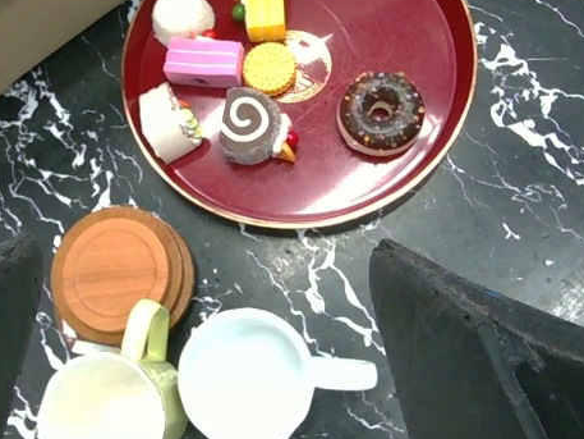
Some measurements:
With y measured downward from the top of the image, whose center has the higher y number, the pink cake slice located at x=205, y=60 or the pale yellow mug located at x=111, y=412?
the pale yellow mug
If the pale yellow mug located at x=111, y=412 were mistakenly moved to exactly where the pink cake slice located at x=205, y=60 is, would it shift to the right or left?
right
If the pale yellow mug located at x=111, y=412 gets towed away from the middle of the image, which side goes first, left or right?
left
